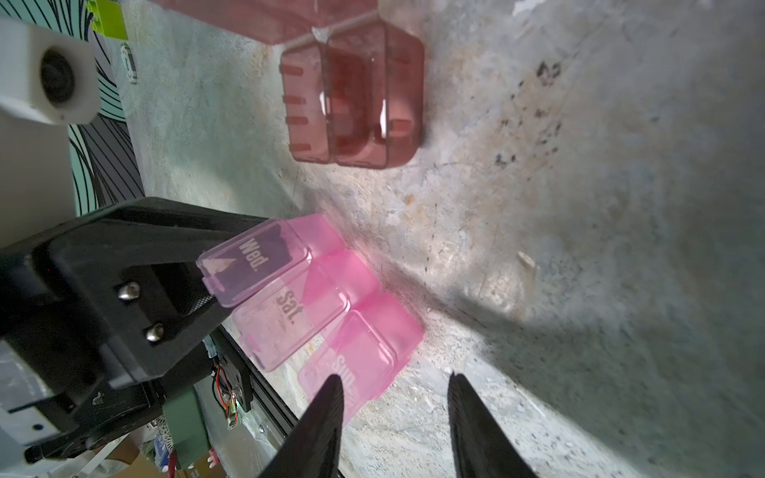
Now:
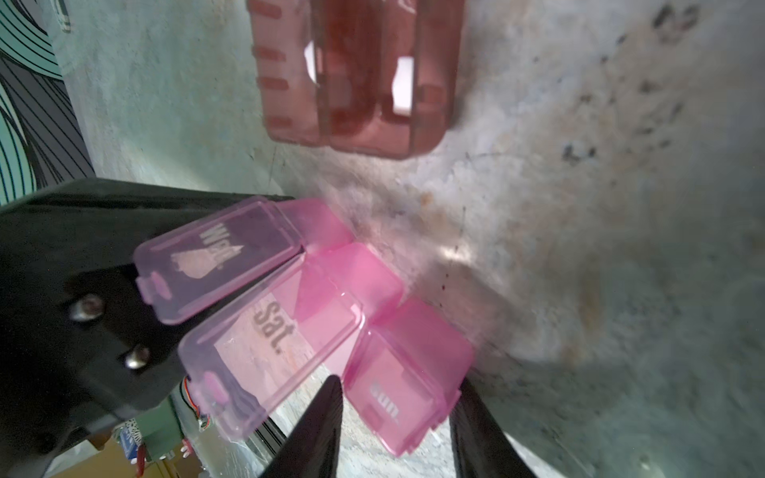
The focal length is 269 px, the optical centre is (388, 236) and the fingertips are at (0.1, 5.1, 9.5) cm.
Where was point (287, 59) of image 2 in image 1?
[307, 103]
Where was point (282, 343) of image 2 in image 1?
[294, 317]
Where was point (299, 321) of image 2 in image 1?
[306, 304]
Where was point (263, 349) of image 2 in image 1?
[283, 321]
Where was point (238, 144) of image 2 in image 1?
[269, 166]
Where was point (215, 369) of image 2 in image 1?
[252, 331]
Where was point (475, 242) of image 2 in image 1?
[445, 230]
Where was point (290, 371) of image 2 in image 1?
[298, 335]
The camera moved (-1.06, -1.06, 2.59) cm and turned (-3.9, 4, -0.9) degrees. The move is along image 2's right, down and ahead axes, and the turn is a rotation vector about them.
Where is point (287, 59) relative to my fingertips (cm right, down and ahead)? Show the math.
Same point in image 1: (307, 103)
Lens distortion: small, but non-square pixels can throw off triangulation
Depth ≈ 8.2 cm
Right of the camera ≈ -3.1 cm
Down from the camera ≈ -5.0 cm
From the fingertips = (right, down, depth) - fingertips = (-3.1, -5.0, 8.2) - (0.1, 5.1, 9.5) = (-3.2, -10.1, -1.3) cm
If I closed now, would that point be between the fingertips? no
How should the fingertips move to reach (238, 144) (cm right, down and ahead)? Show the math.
Same point in image 1: (269, 166)
Lens distortion: small
Corrected for the turn = (269, 166) rotated by (3.9, -4, 0.9) degrees = (244, 141)
Parallax in x = 244 - 238 = 6 px, too small to triangulate
Depth ≈ 13.8 cm
Right of the camera ≈ -7.7 cm
Down from the camera ≈ -4.4 cm
From the fingertips = (right, down, depth) - fingertips = (-7.7, -4.4, 13.8) - (0.1, 5.1, 9.5) = (-7.8, -9.5, 4.3) cm
If I closed now, would that point be between the fingertips? no
